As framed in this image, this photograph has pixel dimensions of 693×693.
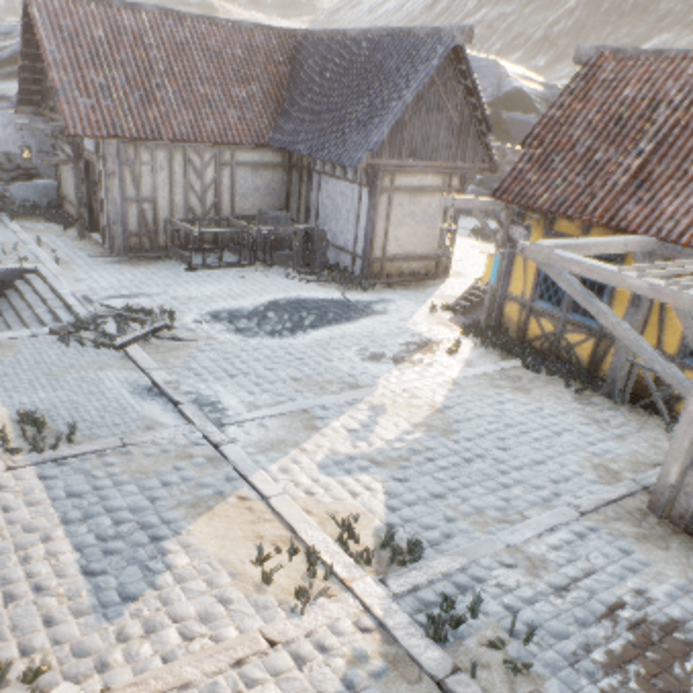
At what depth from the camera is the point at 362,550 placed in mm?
6872

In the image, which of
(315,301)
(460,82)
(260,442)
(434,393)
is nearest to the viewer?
(260,442)

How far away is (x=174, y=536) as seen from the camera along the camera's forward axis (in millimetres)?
7082

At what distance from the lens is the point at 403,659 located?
5700 millimetres

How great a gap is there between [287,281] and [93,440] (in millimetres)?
9159

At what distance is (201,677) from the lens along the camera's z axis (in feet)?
17.4

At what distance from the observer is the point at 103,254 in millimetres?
17670

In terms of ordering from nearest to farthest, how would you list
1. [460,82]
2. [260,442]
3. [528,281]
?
[260,442] < [528,281] < [460,82]

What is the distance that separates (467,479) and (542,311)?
5706 millimetres

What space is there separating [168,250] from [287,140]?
4422 mm

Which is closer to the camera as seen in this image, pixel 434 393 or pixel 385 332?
pixel 434 393

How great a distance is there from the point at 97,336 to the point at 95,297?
2718 millimetres

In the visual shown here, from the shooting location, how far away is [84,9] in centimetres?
1821

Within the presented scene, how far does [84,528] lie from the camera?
23.2 ft

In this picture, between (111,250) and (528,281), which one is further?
(111,250)

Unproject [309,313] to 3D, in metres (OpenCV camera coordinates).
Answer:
(-0.82, -0.66, 15.00)

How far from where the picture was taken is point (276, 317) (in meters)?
14.5

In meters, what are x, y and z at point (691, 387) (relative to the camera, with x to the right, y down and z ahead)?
(4.19, 0.53, 7.88)

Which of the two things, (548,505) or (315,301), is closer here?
(548,505)

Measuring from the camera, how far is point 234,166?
19009mm

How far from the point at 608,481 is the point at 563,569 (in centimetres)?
243

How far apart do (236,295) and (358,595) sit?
10.5 metres

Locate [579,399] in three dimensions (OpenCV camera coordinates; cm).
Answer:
(425, 102, 1183)
